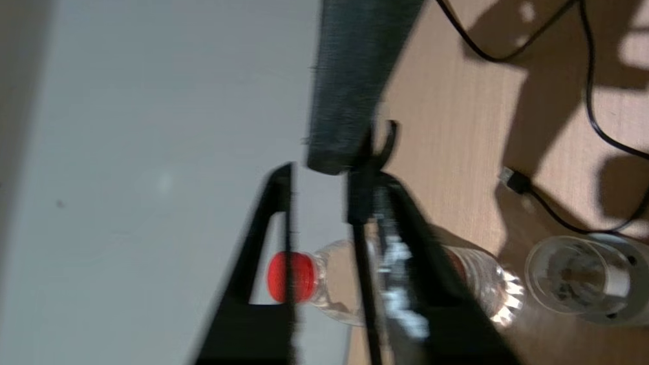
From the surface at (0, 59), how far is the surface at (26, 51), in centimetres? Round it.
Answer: It comes to 2 cm.
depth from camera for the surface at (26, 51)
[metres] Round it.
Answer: It's about 0.37 m away.
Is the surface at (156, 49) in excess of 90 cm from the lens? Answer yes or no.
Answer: No
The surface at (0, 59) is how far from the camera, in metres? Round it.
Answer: Roughly 0.35 m.
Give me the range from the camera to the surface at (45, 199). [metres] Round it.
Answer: 0.36 m.
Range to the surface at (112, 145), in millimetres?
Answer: Roughly 396 mm.
